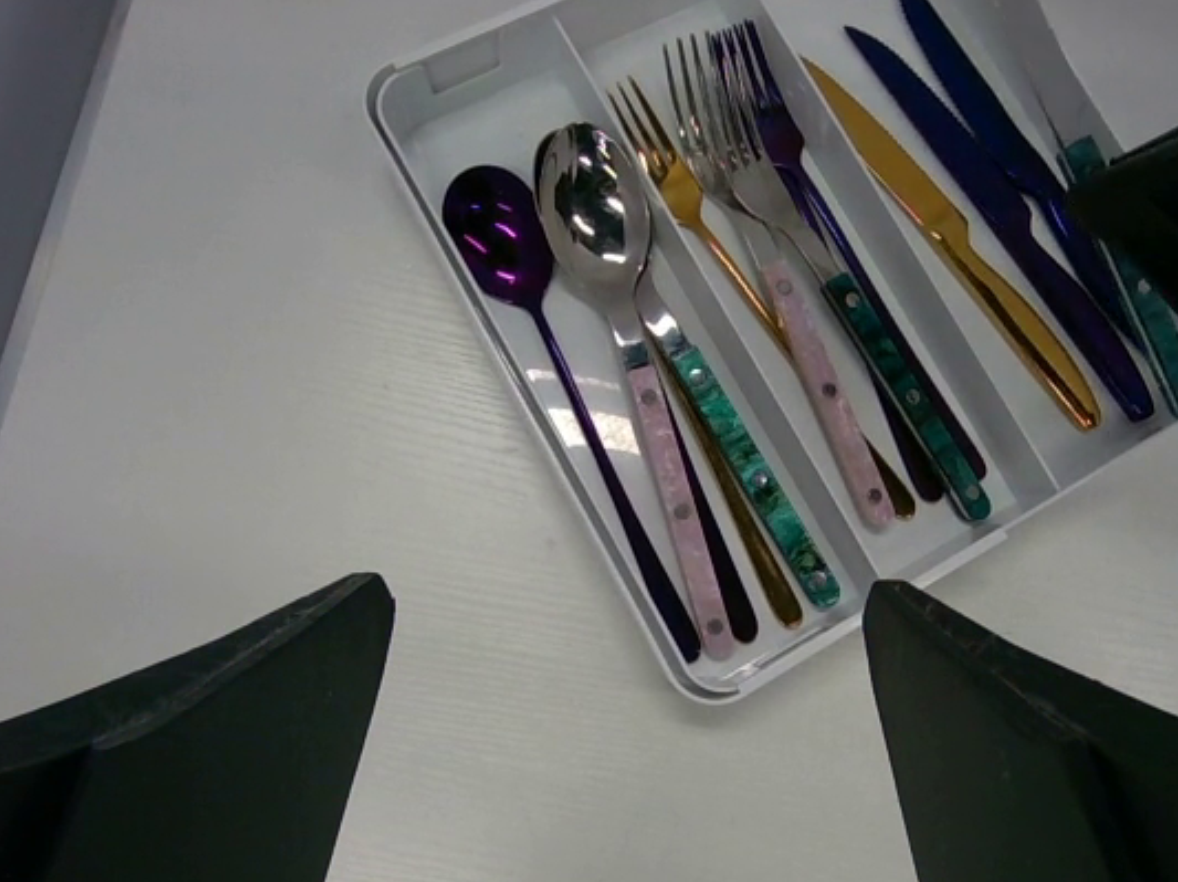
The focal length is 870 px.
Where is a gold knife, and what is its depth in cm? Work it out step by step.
Pixel: (896, 169)
Edge pixels: (813, 62), (1099, 421)
Span in pixels = √((1099 - 813)² + (421 - 62)²) = 459 px
Actual span ≈ 19.8 cm
Depth = focal length · actual span / span in pixels = 870 · 19.8 / 459 = 37.5 cm
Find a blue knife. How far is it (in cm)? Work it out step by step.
Pixel: (964, 158)
Edge pixels: (879, 39), (1153, 414)
Span in pixels = √((1153 - 879)² + (414 - 39)²) = 464 px
Actual span ≈ 20.3 cm
Depth = focal length · actual span / span in pixels = 870 · 20.3 / 464 = 38.1 cm
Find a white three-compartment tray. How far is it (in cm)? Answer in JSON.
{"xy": [478, 98], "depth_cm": 35.7}
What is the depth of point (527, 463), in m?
0.346
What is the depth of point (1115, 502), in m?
0.363
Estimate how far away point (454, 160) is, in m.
0.357
